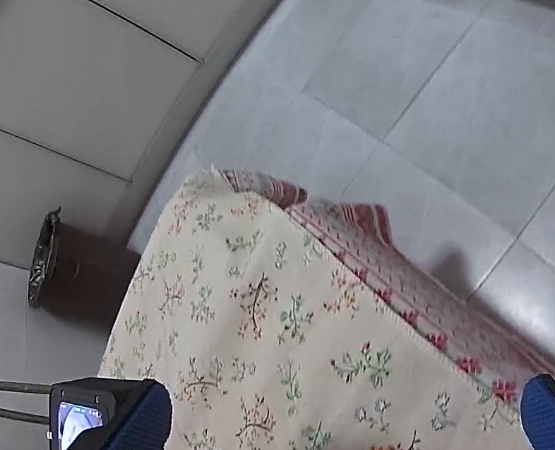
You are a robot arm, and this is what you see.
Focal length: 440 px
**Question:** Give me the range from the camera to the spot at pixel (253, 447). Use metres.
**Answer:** about 0.346 m

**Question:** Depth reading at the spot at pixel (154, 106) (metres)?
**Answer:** about 1.190 m

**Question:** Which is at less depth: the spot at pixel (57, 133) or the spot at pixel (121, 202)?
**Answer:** the spot at pixel (57, 133)

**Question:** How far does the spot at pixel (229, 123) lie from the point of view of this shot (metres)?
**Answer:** about 1.125 m

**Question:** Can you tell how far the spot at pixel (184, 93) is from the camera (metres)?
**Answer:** about 1.213 m

